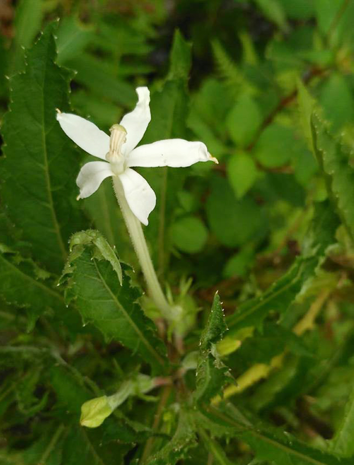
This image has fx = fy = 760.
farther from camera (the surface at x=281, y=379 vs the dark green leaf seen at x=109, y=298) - The surface at x=281, y=379.
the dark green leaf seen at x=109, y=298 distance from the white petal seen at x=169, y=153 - 9.1 cm.
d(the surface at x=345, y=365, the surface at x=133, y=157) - 30.3 cm.
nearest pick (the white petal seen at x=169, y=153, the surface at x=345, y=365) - The white petal seen at x=169, y=153.
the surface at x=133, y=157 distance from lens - 40.0 cm.
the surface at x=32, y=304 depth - 46.5 cm.
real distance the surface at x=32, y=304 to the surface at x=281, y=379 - 22.0 cm.
